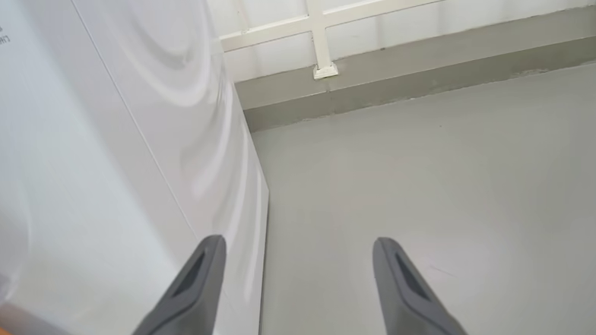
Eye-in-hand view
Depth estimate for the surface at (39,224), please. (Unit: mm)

Approx. 279 millimetres

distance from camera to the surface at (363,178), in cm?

Approx. 74.0 centimetres

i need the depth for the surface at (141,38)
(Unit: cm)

Approx. 31.5 centimetres

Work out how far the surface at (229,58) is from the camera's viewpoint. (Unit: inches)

Approx. 40.5 inches

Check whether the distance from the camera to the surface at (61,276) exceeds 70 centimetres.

No

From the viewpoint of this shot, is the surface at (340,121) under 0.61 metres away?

No

